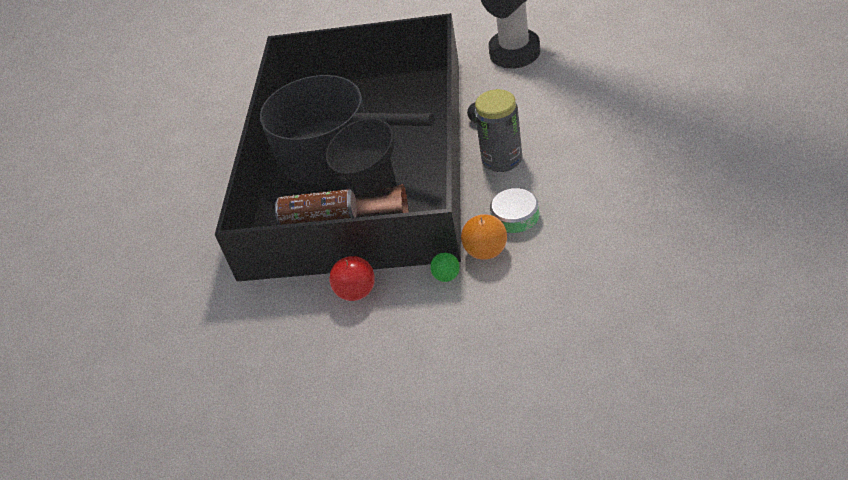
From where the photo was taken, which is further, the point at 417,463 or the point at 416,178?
the point at 416,178

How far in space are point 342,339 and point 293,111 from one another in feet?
1.88

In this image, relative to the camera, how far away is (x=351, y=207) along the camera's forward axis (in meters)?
1.46

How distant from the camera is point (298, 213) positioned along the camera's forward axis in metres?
1.47

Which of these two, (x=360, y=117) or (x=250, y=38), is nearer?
(x=360, y=117)

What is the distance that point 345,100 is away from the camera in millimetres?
1737

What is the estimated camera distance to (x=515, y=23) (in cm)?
177.6

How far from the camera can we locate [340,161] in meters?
1.55

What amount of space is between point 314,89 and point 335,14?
0.44 meters

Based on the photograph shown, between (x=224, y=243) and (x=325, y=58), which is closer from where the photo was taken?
(x=224, y=243)

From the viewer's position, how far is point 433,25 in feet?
5.94

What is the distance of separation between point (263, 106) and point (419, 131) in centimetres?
31.2

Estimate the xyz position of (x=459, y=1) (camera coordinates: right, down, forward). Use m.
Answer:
(0.085, -0.572, 2.055)

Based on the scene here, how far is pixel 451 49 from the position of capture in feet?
5.59

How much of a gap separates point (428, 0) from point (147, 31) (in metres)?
0.73

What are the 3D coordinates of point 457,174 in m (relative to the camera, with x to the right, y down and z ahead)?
(0.061, -0.120, 1.567)

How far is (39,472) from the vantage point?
1.30m
